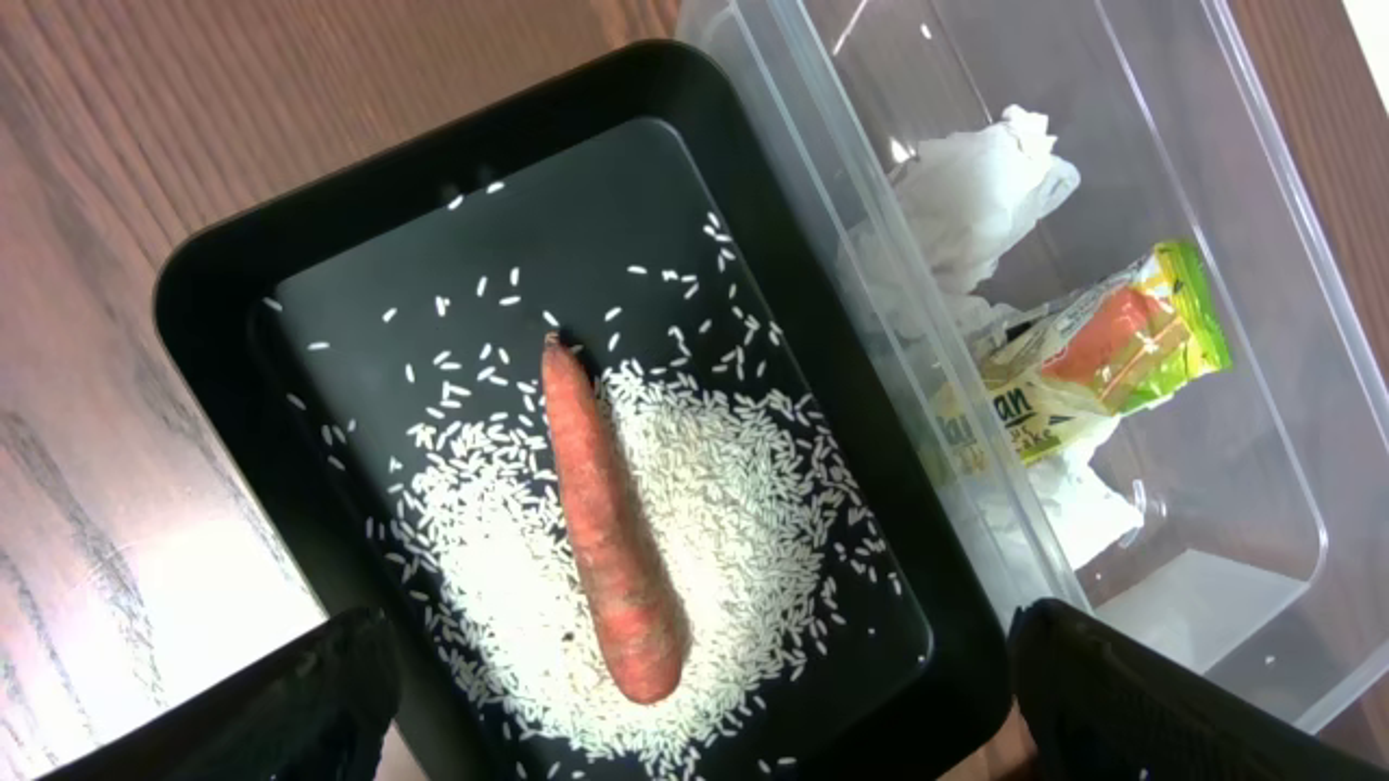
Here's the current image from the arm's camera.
The longest side of the carrot is approximately thirteen centimetres.
